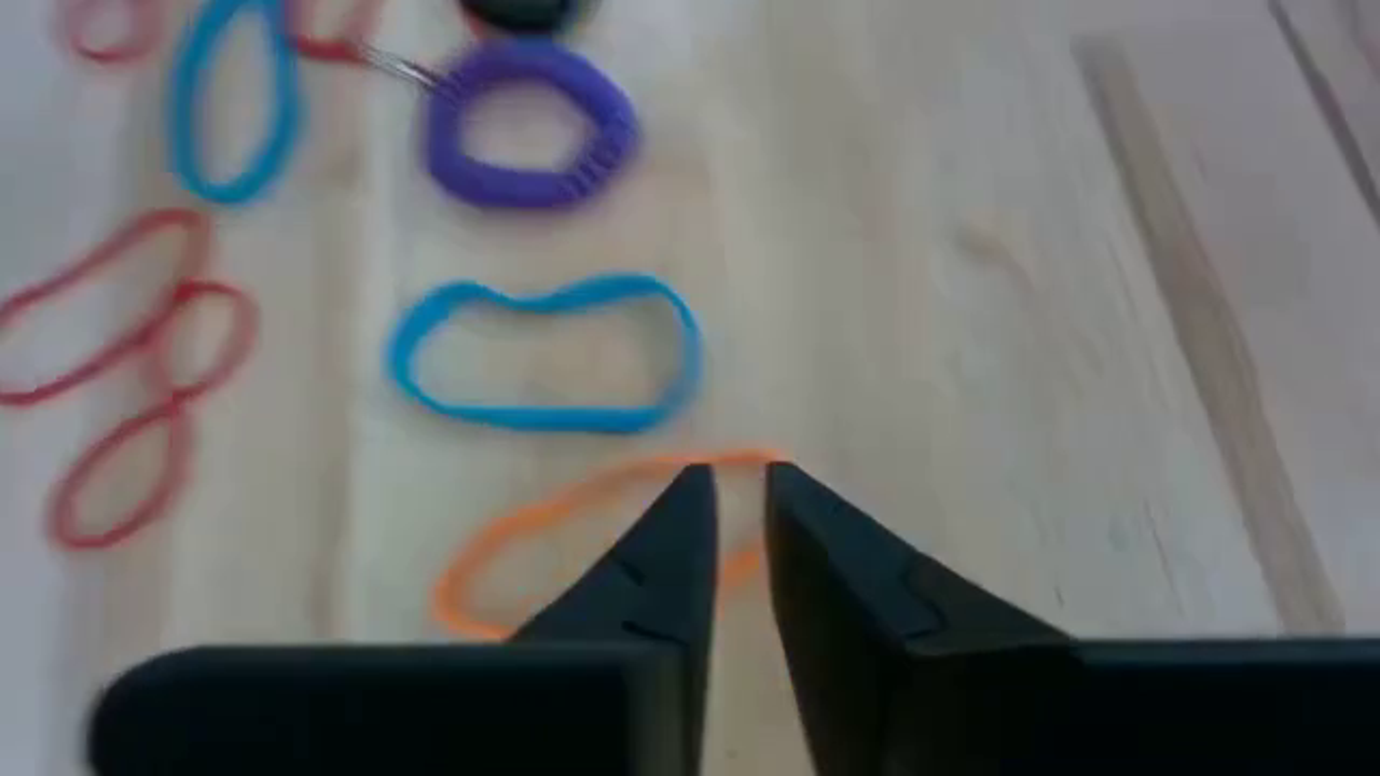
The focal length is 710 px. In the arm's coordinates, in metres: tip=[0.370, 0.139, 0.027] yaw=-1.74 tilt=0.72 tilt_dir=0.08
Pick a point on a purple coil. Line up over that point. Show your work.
Purple coil: pixel (529, 117)
Spot straight below the gripper: (774, 532)
Offset right in the picture ≈ -0.058 m
Offset up in the picture ≈ 0.106 m
Picture right, in the arm's axes = (cos(yaw), sin(yaw)) = (cos(-1.74), sin(-1.74)) = (-0.168, -0.986)
Picture up, in the arm's axes = (-sin(yaw), cos(yaw)) = (0.986, -0.168)
Move = offset right * picture right + offset up * picture up = -0.058 * (-0.168, -0.986) + 0.106 * (0.986, -0.168) = (0.114, 0.039) m
Target = tip + move = (0.370, 0.139) + (0.114, 0.039) = (0.484, 0.178) m
Distance to move = sqrt(0.114^2 + 0.039^2) = 0.120 m
Lined up before the move (within 0.02 m)? 0.120 >= 0.02, so no
